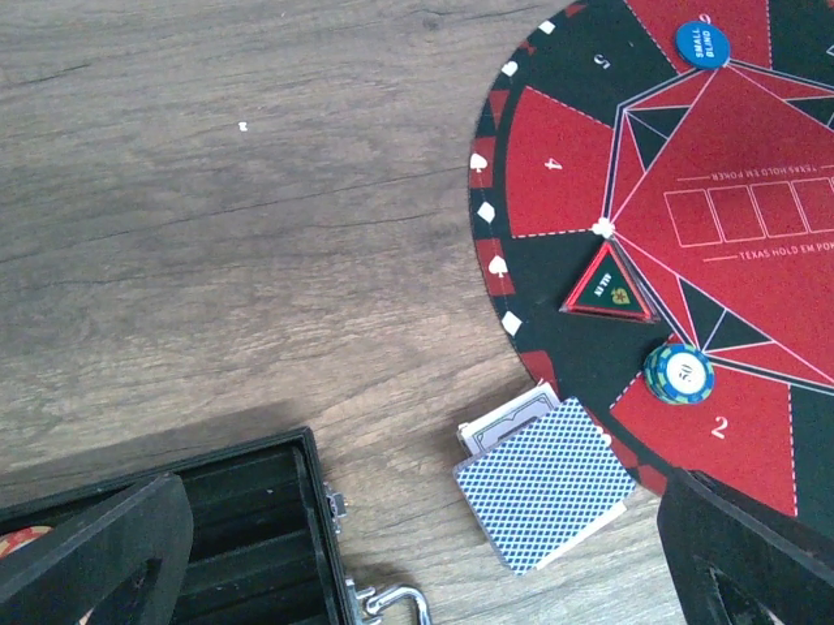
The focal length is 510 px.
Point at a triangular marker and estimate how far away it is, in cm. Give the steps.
Pixel: (606, 292)
Edges: (584, 274), (653, 320)
Apparent size = √((653 - 584)² + (320 - 274)²) = 83 px
Actual size ≈ 5.9 cm
Depth = focal length · actual size / apparent size = 510 · 5.9 / 83 = 36.3 cm
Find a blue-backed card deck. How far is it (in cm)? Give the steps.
Pixel: (551, 485)
Edges: (483, 527), (608, 447)
Apparent size = √((608 - 483)² + (527 - 447)²) = 148 px
Actual size ≈ 8.5 cm
Depth = focal length · actual size / apparent size = 510 · 8.5 / 148 = 29.3 cm
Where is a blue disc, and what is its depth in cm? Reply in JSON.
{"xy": [701, 44], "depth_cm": 43.5}
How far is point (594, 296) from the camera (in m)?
0.36
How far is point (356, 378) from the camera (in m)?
0.33
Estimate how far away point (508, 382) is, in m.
0.34
